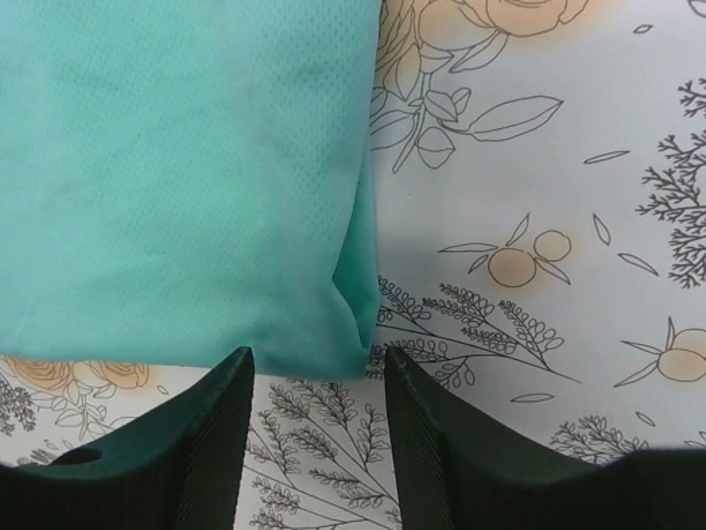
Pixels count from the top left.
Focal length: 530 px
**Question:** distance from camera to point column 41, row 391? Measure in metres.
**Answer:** Approx. 0.206 meters.

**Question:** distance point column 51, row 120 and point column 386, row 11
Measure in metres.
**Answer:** Approx. 0.092 meters.

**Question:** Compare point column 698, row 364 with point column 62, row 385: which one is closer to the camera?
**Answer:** Point column 698, row 364.

